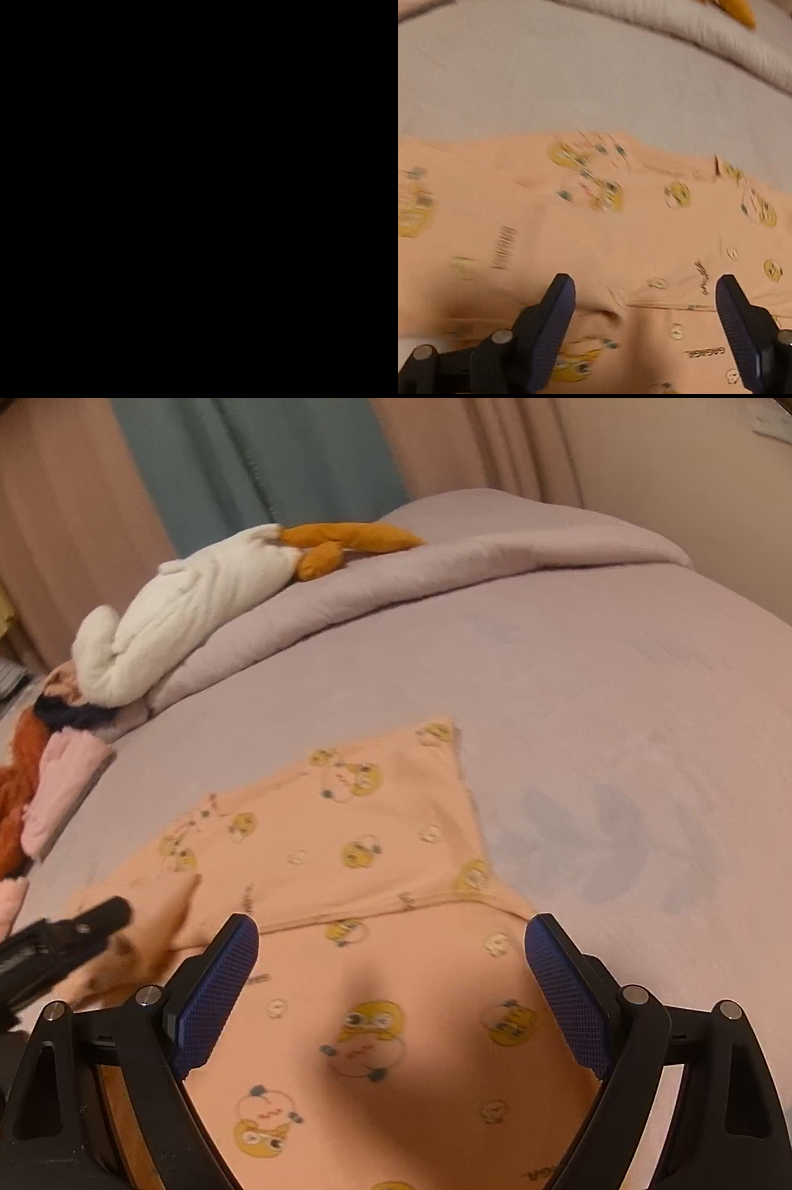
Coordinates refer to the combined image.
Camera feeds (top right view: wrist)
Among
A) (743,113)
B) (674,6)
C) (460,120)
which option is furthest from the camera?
(674,6)

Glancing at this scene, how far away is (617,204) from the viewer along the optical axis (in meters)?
0.231

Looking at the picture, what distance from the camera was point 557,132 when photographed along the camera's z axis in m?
0.262

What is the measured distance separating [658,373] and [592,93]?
11.06 inches

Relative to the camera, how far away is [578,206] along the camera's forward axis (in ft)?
0.722

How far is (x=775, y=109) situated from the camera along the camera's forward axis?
45.3 centimetres

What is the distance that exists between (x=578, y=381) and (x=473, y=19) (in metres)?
0.468

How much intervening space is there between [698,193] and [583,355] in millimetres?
180

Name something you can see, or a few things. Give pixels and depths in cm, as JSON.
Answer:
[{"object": "peach garment", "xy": [601, 239], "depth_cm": 20.9}, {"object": "lilac bed sheet", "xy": [506, 87], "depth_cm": 28.3}, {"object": "rolled lilac duvet", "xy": [648, 2], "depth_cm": 44.6}]

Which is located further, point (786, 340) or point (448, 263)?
point (448, 263)

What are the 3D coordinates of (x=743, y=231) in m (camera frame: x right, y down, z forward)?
(0.140, 0.033, 0.250)

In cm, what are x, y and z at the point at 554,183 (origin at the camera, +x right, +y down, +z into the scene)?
(-3.2, -1.1, 22.8)

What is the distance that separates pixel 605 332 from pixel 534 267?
0.199ft

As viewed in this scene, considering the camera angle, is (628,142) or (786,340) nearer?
(786,340)

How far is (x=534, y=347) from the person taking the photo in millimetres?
74

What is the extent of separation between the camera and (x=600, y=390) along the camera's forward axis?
0.478 ft

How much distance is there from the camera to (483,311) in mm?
150

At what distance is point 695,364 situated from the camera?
0.166 meters
